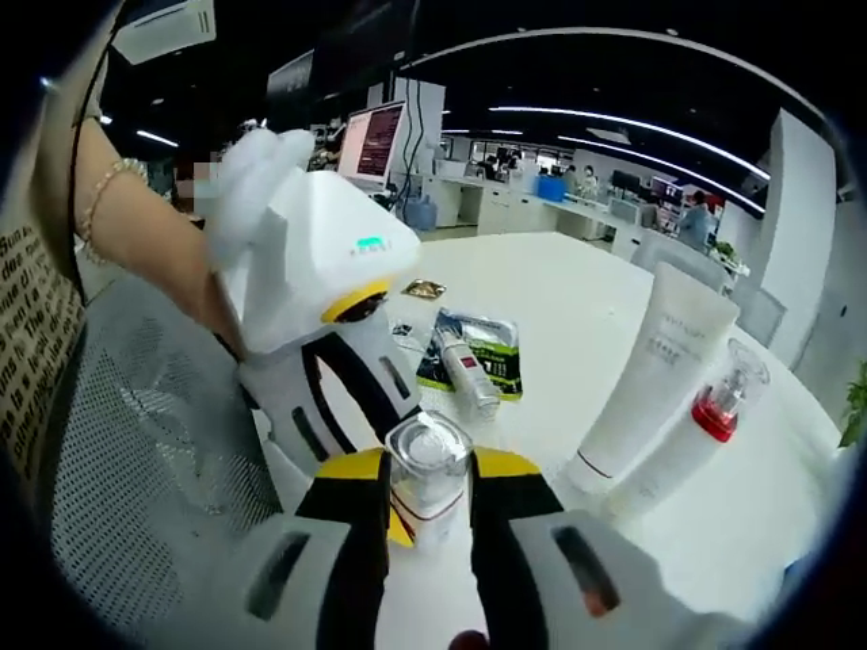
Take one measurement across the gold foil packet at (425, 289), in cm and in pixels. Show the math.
True size ≈ 6.2 cm
Endpoints: (407, 285), (441, 293)
Size in the image = √((441 - 407)² + (293 - 285)²) = 35 px
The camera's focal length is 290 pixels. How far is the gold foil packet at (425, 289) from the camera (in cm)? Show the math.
Depth = focal length · true size / size in the image = 290 · 6.2 / 35 = 51.4 cm
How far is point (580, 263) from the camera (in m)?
0.73
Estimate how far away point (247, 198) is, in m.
0.06
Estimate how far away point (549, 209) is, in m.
2.40
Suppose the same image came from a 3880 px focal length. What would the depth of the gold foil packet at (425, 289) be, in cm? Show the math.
Depth = focal length · true size / size in the image = 3880 · 6.2 / 35 = 687.3 cm
